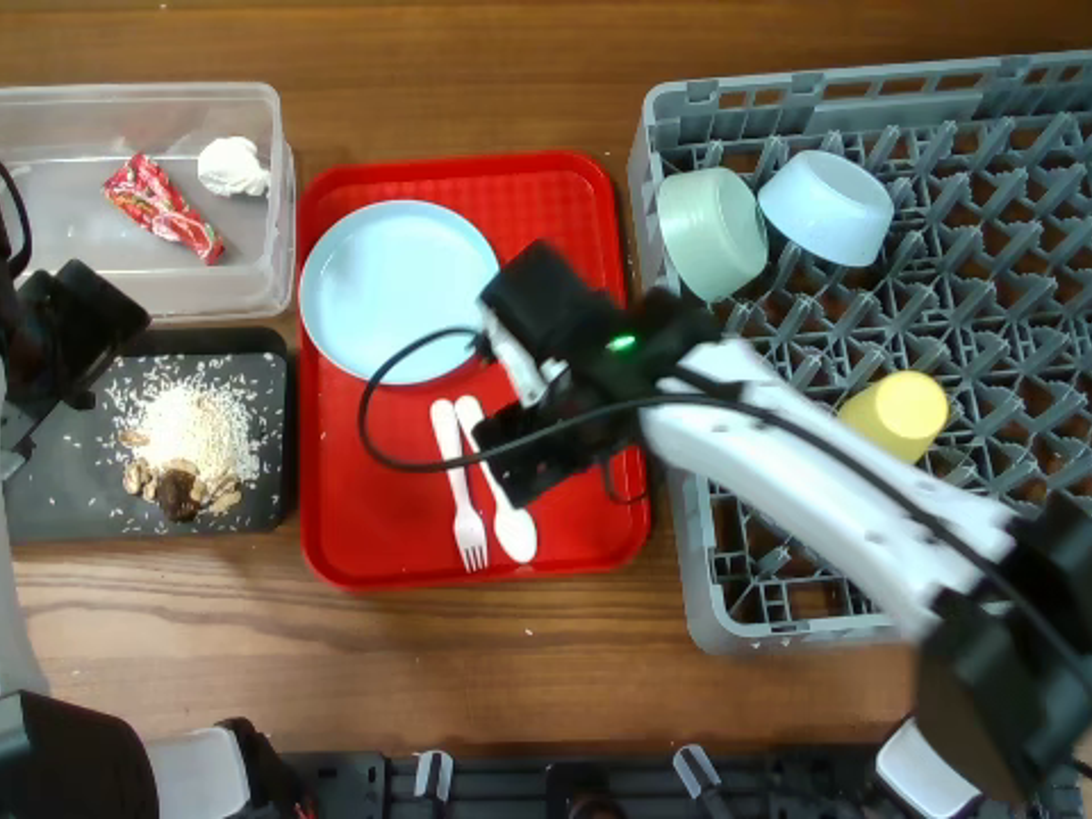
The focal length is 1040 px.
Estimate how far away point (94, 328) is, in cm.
65.9
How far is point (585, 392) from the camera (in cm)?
55.3
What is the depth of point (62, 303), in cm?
65.9
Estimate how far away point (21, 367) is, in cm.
58.0
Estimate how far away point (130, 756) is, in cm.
47.1
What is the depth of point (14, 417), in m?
0.645
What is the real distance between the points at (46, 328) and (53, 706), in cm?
27.0
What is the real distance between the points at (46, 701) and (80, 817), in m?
0.051
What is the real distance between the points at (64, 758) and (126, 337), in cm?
34.1
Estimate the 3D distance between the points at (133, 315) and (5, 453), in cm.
11.9
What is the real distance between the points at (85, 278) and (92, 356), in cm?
6.5
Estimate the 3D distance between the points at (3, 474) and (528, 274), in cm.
36.3
